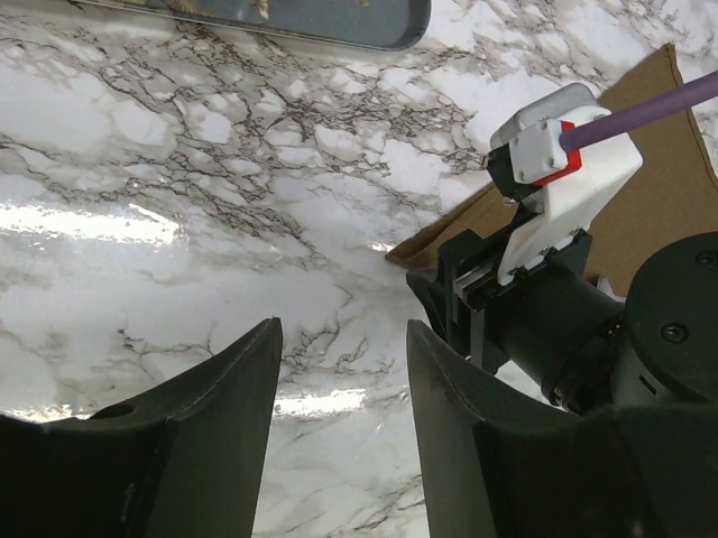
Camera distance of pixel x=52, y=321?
0.256 metres
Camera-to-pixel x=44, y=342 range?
0.254 metres
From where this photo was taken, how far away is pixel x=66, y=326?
0.259 metres
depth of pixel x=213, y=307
0.296 metres
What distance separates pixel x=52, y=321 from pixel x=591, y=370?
0.290 metres
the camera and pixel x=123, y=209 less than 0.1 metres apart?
nope
